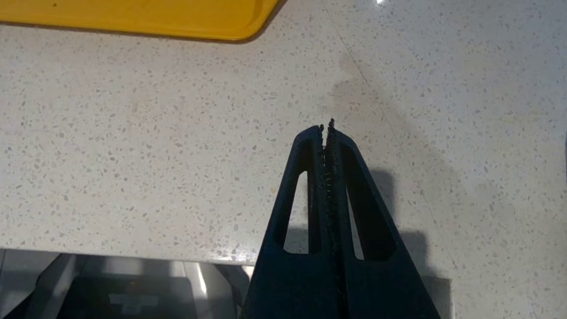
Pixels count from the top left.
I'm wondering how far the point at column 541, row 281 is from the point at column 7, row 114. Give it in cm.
Approximately 45.0 cm
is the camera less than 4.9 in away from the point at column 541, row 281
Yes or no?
No
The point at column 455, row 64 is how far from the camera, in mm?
Approximately 338 mm
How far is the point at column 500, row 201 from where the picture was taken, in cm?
Approximately 31.2 cm
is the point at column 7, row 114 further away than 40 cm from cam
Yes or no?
No
